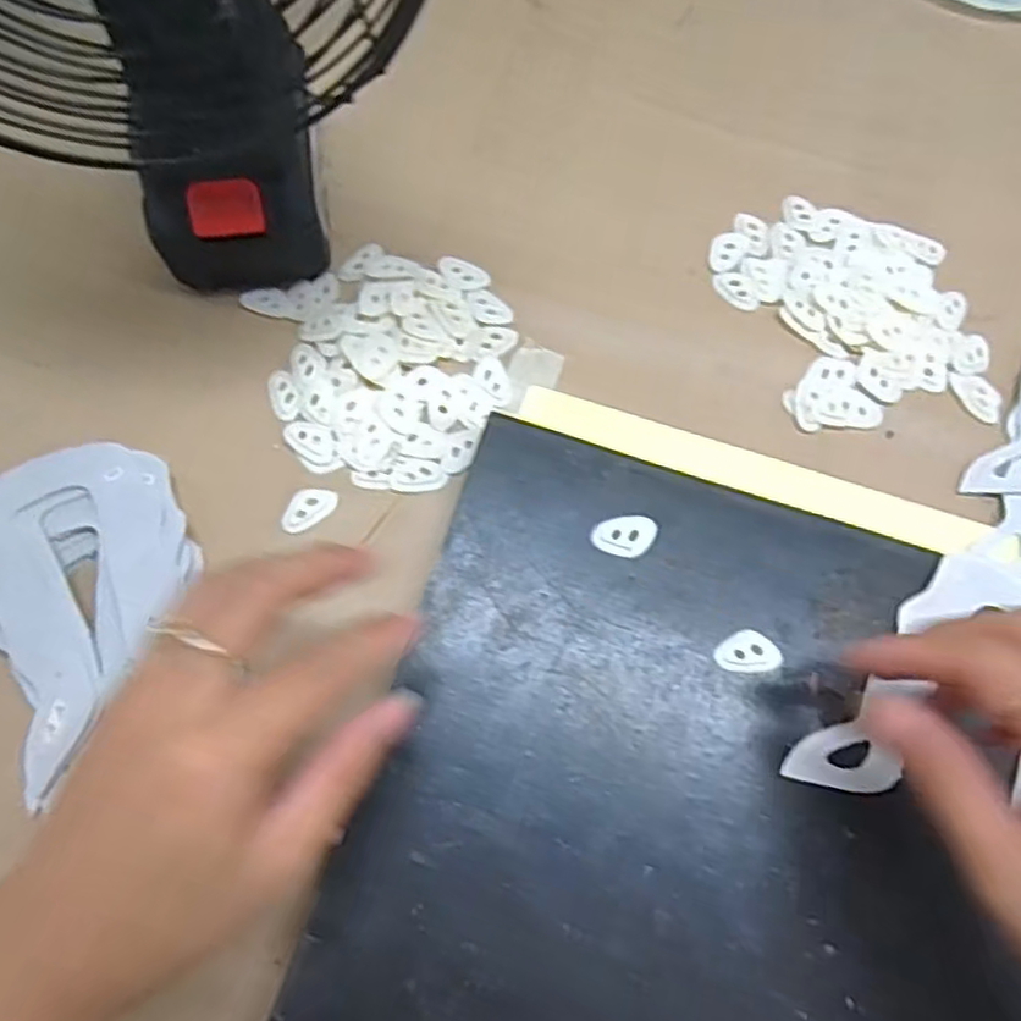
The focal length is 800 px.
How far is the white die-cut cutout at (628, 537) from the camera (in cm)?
33.0
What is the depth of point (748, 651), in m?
0.314
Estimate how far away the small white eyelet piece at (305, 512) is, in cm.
35.2
